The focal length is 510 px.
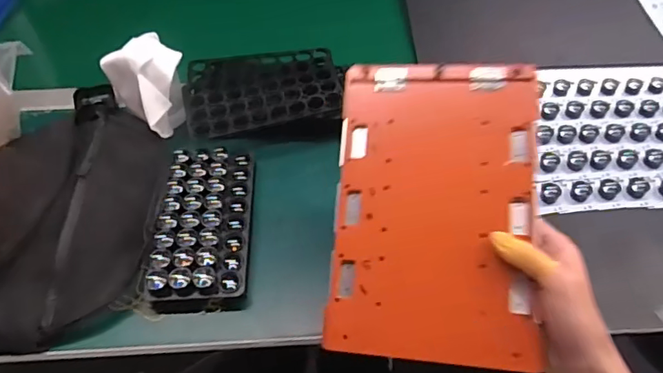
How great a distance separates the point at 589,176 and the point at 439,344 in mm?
341

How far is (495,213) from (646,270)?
238 mm

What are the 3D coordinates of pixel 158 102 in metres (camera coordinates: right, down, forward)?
(-0.210, -0.103, 0.625)

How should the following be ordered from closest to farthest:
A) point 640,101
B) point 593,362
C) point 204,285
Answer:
point 593,362 < point 204,285 < point 640,101

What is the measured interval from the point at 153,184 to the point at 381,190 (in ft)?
0.907

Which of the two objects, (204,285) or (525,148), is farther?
(204,285)

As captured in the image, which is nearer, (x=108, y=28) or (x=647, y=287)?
(x=647, y=287)

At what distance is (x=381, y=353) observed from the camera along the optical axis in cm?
41.3

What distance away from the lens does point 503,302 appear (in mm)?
399

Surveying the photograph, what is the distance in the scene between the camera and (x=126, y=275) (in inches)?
21.79

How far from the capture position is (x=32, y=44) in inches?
43.46

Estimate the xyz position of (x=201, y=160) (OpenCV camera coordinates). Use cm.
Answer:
(-15.6, -3.2, 61.6)

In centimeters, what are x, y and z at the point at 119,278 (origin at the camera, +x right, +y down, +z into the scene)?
(-22.4, 9.7, 55.3)

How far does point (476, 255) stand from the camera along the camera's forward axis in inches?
16.08

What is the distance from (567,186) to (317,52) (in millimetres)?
363

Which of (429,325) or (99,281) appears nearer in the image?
(429,325)

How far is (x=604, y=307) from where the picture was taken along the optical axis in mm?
550

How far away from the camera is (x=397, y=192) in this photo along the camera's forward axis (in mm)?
437

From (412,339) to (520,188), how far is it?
0.149 meters

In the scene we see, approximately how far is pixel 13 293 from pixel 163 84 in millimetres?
273

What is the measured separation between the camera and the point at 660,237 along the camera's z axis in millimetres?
537

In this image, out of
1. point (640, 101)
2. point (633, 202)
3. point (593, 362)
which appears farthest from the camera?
point (640, 101)

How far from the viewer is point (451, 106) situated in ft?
1.451
